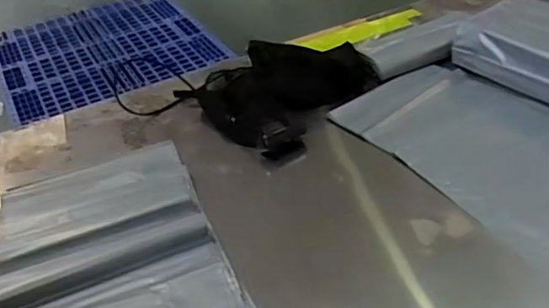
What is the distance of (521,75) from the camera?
1.177 m

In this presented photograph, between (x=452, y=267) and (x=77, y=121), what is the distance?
0.875 metres

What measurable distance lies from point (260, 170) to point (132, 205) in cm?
27.4

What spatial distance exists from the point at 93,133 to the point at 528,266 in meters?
0.912

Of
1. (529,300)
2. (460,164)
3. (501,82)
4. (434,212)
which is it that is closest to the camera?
(529,300)

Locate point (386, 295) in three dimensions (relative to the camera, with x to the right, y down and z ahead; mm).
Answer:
(183, 232, 899)

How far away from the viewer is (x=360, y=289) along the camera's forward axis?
920 millimetres

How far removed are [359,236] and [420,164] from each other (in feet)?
0.734

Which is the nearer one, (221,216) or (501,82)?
(221,216)

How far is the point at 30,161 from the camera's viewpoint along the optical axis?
1181mm

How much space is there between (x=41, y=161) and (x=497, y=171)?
3.076ft

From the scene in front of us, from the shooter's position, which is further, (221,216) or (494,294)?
(221,216)

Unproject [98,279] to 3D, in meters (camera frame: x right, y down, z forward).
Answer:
(-0.277, 0.199, 0.868)

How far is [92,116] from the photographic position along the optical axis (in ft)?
4.208

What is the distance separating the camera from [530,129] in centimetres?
106.3

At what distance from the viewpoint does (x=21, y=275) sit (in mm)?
872

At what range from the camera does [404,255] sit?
3.015 feet

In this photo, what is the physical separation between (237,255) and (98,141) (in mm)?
447

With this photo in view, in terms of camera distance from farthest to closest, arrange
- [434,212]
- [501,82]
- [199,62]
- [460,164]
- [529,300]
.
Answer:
[199,62] > [501,82] > [460,164] > [434,212] > [529,300]

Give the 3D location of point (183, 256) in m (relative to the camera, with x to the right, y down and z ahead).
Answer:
(-0.148, 0.166, 0.892)

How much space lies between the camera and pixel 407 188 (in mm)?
1002

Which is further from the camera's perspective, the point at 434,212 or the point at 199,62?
the point at 199,62

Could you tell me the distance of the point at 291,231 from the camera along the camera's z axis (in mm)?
1011
